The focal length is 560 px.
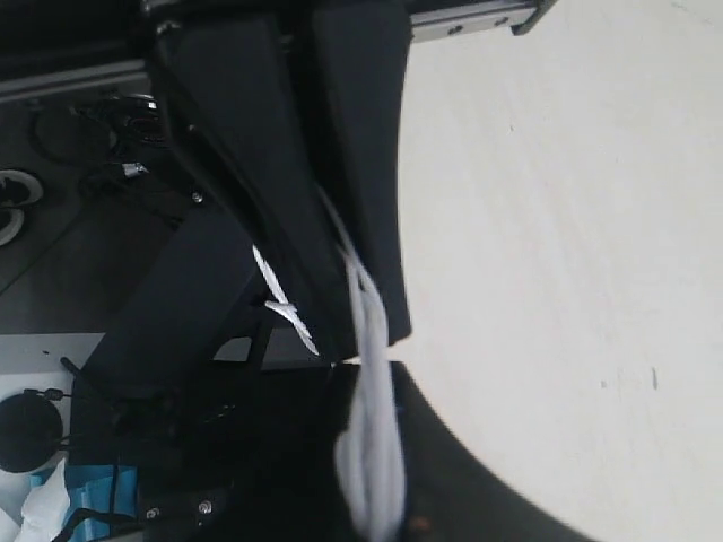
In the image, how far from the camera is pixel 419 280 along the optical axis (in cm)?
44.5

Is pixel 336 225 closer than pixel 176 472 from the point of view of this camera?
Yes

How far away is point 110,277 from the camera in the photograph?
59.45 inches

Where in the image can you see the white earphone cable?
(368,451)

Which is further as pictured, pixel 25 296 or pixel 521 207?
pixel 25 296

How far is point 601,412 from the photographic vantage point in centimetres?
38.2

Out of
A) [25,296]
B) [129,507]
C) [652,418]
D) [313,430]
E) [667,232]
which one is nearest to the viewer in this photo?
[313,430]

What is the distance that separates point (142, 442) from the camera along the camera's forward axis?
0.523 m

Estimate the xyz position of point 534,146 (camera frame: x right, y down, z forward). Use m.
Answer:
(0.145, -0.085, 0.461)

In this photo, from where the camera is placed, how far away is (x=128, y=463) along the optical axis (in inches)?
20.37

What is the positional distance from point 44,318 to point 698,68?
5.187 ft

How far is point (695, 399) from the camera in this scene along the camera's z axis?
37.2 centimetres

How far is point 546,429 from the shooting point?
0.387 metres

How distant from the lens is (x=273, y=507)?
6.8 centimetres

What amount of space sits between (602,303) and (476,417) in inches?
4.86

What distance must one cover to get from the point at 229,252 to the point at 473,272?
8.18 inches

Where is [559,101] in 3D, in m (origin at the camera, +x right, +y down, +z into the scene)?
(0.168, -0.124, 0.469)

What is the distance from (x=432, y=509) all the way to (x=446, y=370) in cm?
35.9
